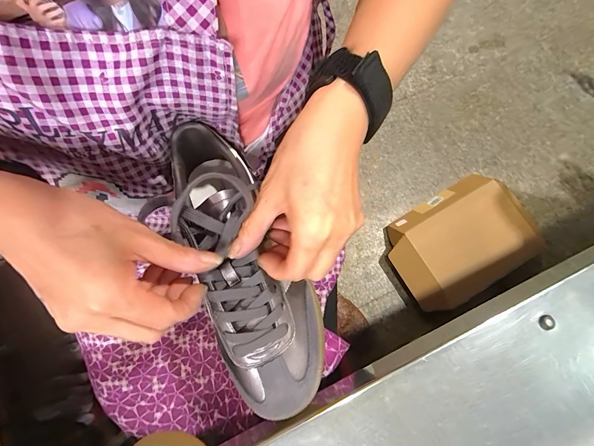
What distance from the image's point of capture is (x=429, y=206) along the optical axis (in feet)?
3.254

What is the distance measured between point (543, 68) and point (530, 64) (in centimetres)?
5.0

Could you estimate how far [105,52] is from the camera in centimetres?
18.1

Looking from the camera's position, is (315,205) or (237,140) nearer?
(315,205)

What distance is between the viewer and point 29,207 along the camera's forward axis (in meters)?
0.161

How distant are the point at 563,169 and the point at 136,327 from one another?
4.625ft

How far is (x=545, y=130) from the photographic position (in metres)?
1.120

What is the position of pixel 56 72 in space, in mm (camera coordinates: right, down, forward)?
(-144, -90, 177)

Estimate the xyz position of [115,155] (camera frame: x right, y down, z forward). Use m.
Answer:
(-0.148, -0.055, 0.241)

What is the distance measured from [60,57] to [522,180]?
4.276ft

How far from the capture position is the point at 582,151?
109.6cm

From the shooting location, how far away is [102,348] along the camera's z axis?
37.6cm

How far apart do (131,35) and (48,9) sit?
42 mm

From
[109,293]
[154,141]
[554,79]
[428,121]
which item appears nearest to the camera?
[109,293]

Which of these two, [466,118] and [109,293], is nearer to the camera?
[109,293]

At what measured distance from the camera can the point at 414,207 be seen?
0.987 metres

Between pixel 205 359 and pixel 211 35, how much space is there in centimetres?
36.9

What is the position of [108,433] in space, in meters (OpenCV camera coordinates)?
(-0.529, 0.591, 0.831)

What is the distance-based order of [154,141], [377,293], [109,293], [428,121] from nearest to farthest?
[109,293]
[154,141]
[377,293]
[428,121]

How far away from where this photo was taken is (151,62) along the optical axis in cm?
18.5

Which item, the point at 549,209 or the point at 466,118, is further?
the point at 466,118

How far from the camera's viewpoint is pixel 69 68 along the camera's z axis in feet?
0.593

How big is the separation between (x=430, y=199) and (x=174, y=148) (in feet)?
3.120
